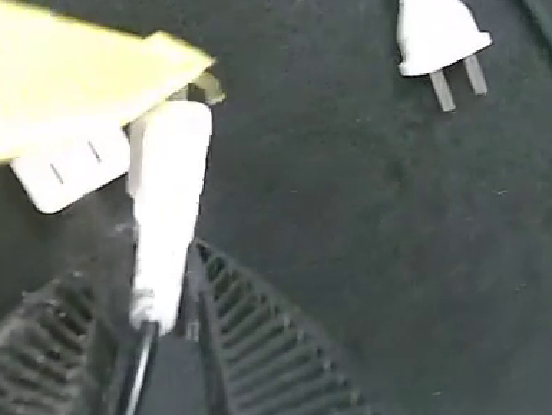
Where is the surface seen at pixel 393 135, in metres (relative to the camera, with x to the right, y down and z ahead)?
(0.038, -0.023, 0.216)

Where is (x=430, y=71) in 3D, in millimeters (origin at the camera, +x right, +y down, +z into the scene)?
(47, -42, 204)

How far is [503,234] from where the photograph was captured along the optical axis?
0.767 ft

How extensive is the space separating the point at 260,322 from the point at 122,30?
0.11 meters

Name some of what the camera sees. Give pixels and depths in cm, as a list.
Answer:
- white two-prong plug (169, 196): 10.5 cm
- small white outlet socket (72, 177): 17.2 cm

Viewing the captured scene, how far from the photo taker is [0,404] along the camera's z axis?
0.261ft

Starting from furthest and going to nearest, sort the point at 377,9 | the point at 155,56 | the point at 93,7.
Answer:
the point at 377,9, the point at 93,7, the point at 155,56

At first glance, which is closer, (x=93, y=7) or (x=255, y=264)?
(x=93, y=7)

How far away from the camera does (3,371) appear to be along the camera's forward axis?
8.5 cm

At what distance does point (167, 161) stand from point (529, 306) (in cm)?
17.8

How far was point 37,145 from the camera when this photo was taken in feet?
0.25

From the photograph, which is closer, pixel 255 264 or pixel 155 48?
pixel 155 48

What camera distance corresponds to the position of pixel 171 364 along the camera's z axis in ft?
0.68

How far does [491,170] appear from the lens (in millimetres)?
228

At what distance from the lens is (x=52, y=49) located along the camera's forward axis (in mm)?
81

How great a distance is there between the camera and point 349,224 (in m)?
0.22

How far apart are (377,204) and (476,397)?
7.9cm

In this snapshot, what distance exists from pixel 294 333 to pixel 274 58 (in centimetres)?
11.7
